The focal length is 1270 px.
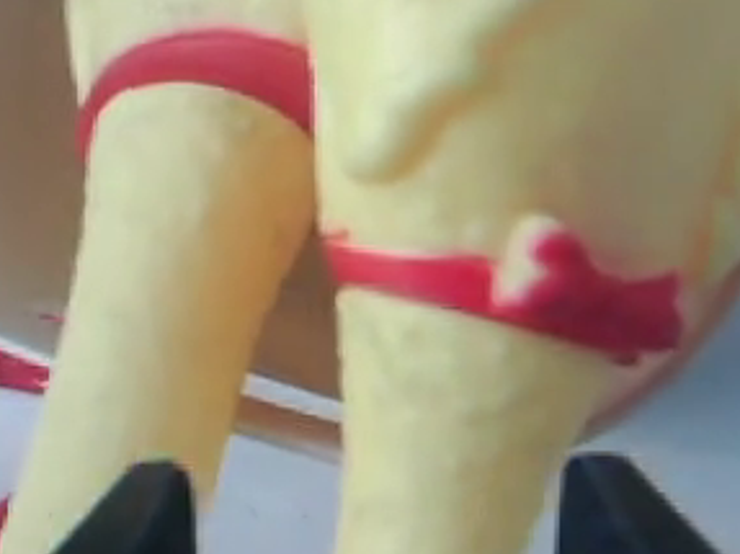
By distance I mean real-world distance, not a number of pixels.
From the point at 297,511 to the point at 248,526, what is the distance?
0.56 inches

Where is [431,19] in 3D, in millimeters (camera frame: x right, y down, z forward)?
(7, -31, 152)

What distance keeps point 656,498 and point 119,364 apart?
0.10 metres

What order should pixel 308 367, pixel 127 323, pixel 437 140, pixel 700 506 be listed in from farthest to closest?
pixel 700 506
pixel 308 367
pixel 127 323
pixel 437 140

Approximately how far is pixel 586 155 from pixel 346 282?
0.04 m

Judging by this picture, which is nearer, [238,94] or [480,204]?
[480,204]

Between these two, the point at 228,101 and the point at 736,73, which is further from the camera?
the point at 228,101

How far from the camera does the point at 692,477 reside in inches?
12.85

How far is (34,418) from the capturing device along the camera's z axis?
364mm

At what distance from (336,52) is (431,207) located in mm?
24

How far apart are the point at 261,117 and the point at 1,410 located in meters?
0.20

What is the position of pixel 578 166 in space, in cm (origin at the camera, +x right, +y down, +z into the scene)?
(2.6, -1.4, 15.8)

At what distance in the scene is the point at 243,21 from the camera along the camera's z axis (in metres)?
0.20

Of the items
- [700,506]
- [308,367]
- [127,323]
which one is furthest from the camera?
[700,506]

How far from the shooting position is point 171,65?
199 mm

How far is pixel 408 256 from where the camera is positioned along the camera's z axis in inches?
6.27

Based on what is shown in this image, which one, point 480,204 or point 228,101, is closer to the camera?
point 480,204

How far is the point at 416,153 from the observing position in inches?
6.17

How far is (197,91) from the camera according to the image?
19.8 cm

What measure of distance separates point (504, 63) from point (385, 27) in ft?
0.05

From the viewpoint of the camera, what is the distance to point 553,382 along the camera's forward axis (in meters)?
0.17

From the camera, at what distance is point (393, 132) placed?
0.16m

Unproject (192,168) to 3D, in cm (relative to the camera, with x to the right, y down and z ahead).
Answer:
(-2.7, -1.7, 19.3)
